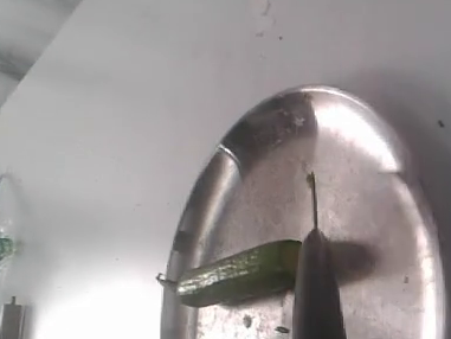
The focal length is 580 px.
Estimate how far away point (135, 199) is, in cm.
53.5
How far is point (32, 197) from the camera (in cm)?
80.7
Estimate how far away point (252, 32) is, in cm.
42.2
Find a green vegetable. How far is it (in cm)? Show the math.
Position in the image: (261, 272)
Edges: (228, 257), (241, 301)
Size in pixels = √((241 − 228)² + (301 − 257)²) = 46 px
Real size ≈ 2.7 cm
Distance from the camera = focal length × real size ÷ size in pixels = 580 × 2.7 ÷ 46 = 34.0 cm
